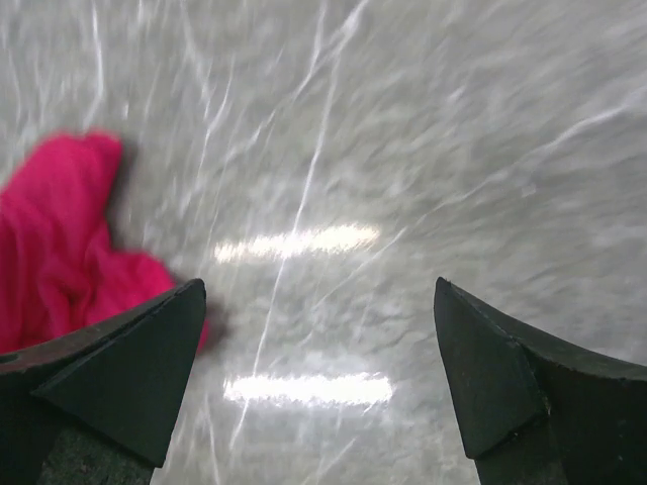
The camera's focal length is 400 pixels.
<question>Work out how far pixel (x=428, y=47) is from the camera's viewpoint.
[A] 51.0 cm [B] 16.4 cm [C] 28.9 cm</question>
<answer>C</answer>
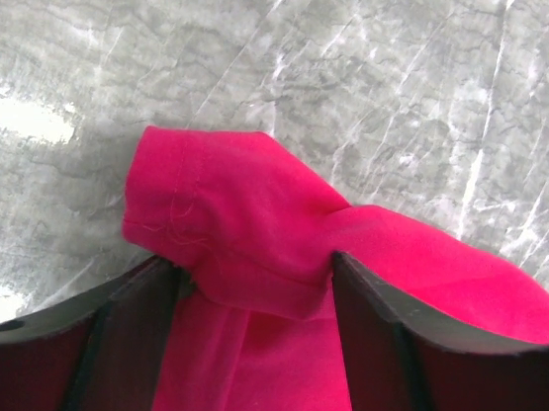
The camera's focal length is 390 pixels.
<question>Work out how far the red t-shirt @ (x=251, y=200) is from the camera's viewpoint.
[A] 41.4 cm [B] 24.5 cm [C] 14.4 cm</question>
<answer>C</answer>
